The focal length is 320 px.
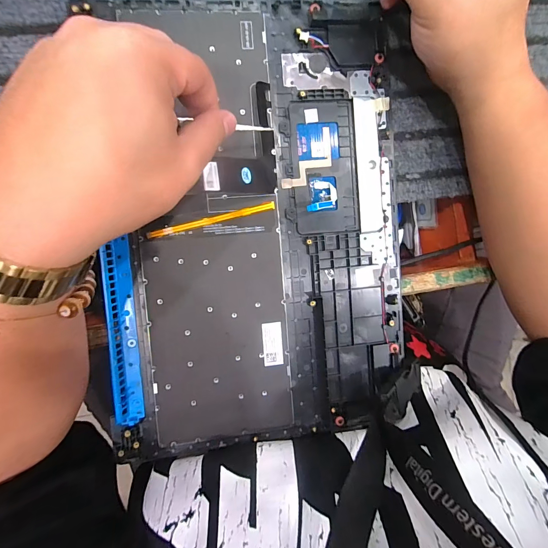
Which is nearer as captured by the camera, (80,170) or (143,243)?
(80,170)

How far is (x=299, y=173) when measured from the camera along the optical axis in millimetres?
250

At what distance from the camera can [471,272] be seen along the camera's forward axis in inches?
11.19

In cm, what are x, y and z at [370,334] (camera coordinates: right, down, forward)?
(8.3, 5.0, 27.9)

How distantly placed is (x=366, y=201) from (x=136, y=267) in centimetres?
19.2

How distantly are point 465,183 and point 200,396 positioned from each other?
28.9cm

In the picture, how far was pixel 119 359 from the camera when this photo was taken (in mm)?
252

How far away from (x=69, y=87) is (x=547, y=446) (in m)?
0.37

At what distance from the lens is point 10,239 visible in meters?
0.12

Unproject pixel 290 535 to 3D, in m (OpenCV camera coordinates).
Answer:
(0.010, 0.159, 0.211)

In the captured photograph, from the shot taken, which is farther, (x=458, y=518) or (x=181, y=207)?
(x=181, y=207)

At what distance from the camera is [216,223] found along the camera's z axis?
0.814ft

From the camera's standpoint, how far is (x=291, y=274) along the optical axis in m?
0.26

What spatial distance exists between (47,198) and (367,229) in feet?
0.71

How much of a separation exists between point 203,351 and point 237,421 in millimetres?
66

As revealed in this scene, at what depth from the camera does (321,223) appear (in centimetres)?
25.8

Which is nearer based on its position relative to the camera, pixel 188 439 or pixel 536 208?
pixel 536 208

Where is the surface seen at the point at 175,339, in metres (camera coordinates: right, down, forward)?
(-0.078, 0.050, 0.257)

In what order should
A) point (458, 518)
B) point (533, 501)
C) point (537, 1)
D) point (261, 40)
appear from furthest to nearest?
1. point (537, 1)
2. point (261, 40)
3. point (533, 501)
4. point (458, 518)

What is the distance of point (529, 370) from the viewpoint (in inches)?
11.20

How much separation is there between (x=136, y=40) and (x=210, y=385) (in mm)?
235

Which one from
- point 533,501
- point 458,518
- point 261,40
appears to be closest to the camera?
point 458,518

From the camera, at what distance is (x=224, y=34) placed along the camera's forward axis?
229mm
